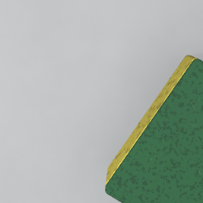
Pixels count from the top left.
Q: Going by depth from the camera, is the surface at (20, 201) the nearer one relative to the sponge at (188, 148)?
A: No
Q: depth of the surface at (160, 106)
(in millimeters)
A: 219 millimeters
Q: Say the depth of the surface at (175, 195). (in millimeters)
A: 220 millimeters
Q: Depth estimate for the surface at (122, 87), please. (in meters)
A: 0.248 meters
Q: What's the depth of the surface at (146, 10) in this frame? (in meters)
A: 0.239 meters
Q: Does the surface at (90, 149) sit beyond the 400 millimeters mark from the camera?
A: No
